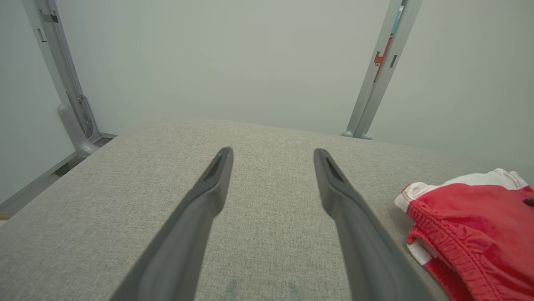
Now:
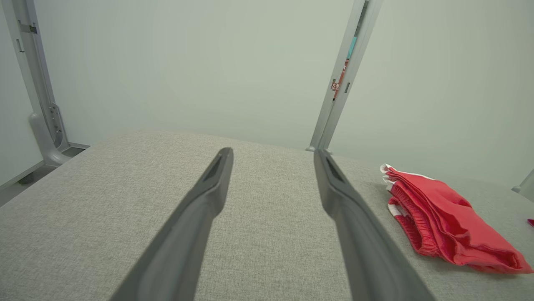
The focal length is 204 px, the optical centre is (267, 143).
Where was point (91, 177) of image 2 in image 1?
[112, 174]
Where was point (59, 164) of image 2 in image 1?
[91, 154]
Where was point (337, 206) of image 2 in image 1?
on the gripper
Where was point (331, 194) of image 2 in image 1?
on the gripper
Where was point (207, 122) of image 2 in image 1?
[234, 107]
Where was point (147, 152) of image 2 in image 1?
[173, 143]
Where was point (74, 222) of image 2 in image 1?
[92, 232]
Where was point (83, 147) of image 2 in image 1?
[112, 137]
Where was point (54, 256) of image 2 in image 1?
[68, 279]
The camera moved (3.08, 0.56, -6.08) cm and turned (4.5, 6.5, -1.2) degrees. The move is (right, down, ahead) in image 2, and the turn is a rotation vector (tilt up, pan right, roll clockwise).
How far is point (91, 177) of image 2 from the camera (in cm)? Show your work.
In image 1: (112, 174)
Lens distortion: too large to triangulate
Depth by eye: about 28.8 cm
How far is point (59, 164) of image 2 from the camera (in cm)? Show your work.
In image 1: (91, 154)
Lens distortion: too large to triangulate
Depth by eye: about 69.4 cm
